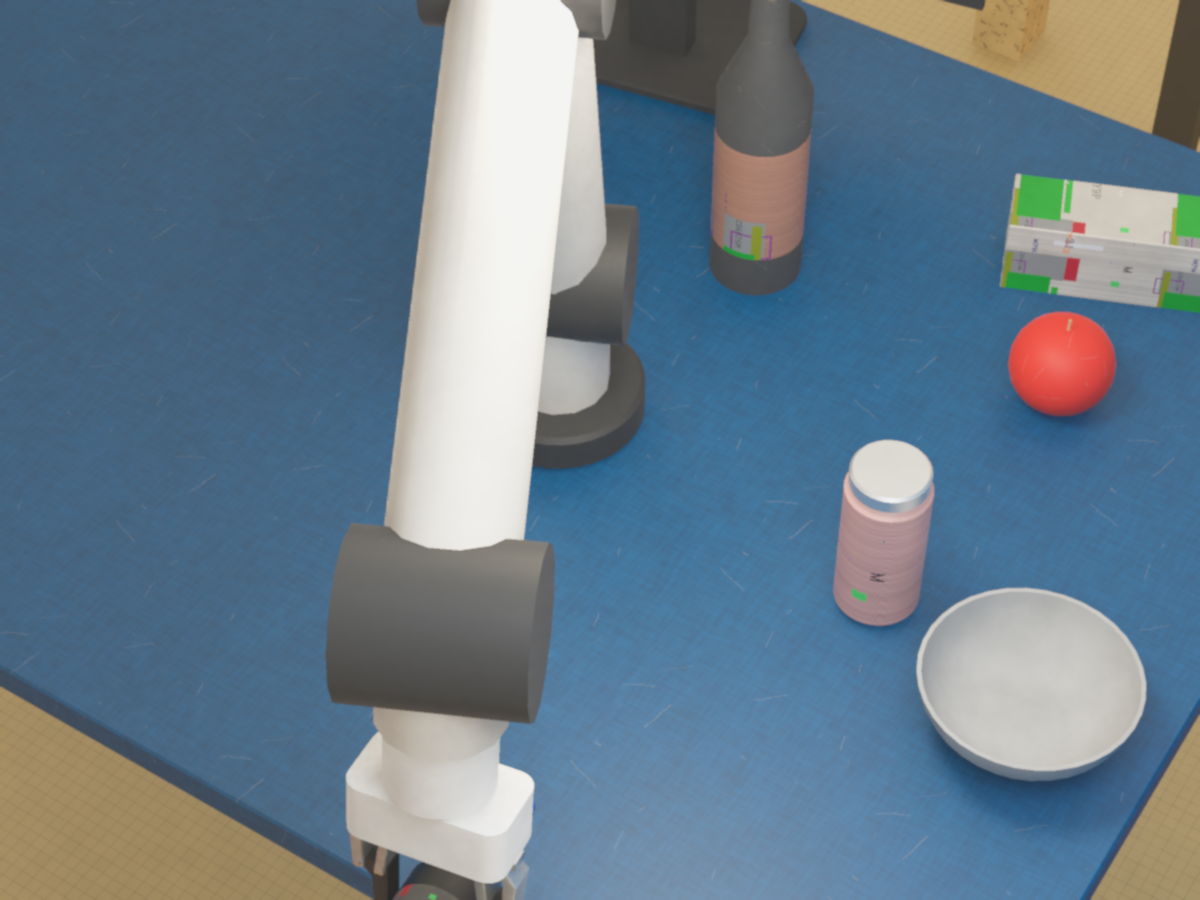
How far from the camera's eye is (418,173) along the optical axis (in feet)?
7.115

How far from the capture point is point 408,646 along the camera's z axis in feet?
4.485

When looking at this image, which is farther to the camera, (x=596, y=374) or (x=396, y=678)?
(x=596, y=374)

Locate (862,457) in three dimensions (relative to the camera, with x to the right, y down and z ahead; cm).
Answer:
(18.3, 0.5, 175.5)

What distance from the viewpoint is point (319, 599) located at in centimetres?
185.3

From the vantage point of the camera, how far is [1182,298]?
2.042m

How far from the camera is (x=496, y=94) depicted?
1.457 meters

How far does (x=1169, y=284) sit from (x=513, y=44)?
0.772 meters

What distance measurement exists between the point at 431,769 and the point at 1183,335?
0.869m

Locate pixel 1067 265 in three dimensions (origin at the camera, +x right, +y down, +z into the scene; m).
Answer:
(0.380, -0.150, 2.040)

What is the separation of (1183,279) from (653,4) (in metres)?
0.535

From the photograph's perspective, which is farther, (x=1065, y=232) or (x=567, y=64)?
(x=1065, y=232)

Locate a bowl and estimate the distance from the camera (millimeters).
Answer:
(1030, 683), 1794 millimeters

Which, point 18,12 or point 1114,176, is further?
point 18,12

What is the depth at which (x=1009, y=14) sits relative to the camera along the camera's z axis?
11.888 feet

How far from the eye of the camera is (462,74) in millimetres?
1467

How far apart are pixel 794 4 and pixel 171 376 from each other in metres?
0.697

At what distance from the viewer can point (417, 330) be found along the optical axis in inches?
56.57
